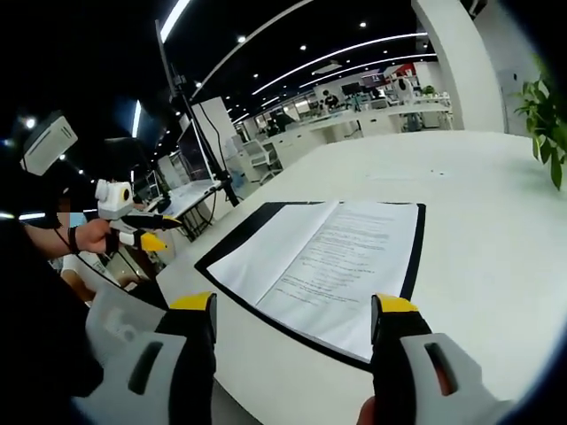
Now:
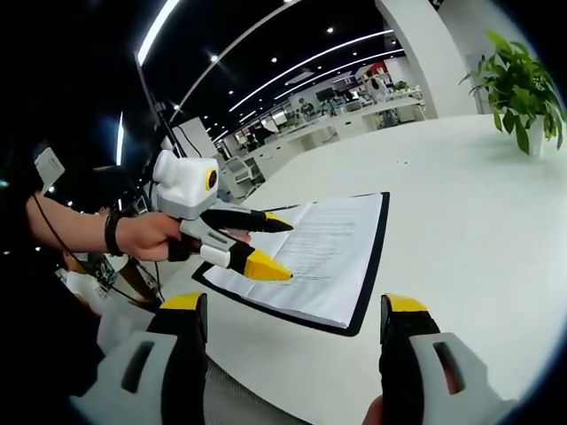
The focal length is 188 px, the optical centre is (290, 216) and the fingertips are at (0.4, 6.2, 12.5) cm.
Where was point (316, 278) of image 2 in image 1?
[341, 299]
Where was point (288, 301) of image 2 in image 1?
[306, 322]
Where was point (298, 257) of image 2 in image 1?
[320, 267]
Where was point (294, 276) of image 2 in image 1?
[314, 291]
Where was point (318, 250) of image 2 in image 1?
[344, 262]
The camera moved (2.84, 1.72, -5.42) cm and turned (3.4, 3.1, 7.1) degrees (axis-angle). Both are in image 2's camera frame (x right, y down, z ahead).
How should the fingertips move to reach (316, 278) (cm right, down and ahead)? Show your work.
Same point in image 1: (341, 299)
Lens distortion: too large to triangulate
Depth by eye ≈ 26.9 cm
Right of the camera ≈ 4.0 cm
Down from the camera ≈ 9.3 cm
Offset = (right, down, depth) − fingertips = (4.0, 9.3, 26.9) − (0.4, 6.2, 12.5) = (3.6, 3.1, 14.4) cm
Would closing now pinch that exact spot? no
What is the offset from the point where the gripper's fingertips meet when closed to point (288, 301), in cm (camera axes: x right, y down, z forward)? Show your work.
Same point in image 1: (306, 322)
Lens distortion: too large to triangulate
Depth by eye ≈ 25.4 cm
Right of the camera ≈ -0.3 cm
Down from the camera ≈ 12.4 cm
Offset = (right, down, depth) − fingertips = (-0.3, 12.4, 25.4) − (0.4, 6.2, 12.5) = (-0.7, 6.2, 12.9) cm
Would closing now pinch that exact spot? no
